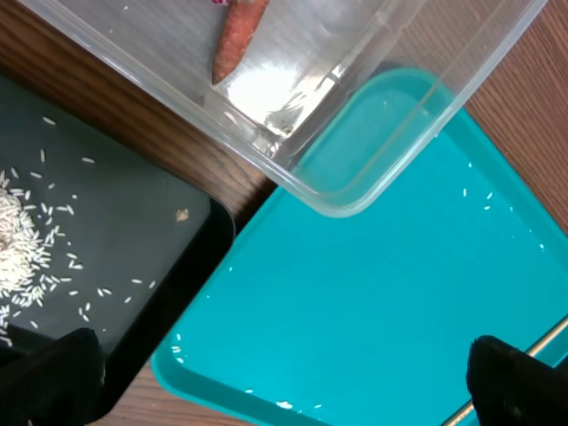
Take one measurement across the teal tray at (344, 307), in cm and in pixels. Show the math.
Actual size ≈ 34.8 cm
Edges: (182, 396), (544, 211)
Size in the image = √((544 − 182)² + (396 − 211)²) = 407 px
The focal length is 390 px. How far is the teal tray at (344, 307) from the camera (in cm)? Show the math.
Distance from the camera = focal length × actual size ÷ size in the image = 390 × 34.8 ÷ 407 = 33.3 cm
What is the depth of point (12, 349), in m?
0.259
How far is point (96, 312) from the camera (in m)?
0.267
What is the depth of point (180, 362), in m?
0.304
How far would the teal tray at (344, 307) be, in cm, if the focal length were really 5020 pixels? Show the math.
Distance from the camera = focal length × actual size ÷ size in the image = 5020 × 34.8 ÷ 407 = 429.2 cm
